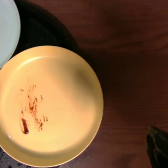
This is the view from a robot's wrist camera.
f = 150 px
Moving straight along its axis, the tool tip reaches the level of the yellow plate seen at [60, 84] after 162 millimetres.
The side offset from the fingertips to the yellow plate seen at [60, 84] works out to 15 millimetres left.
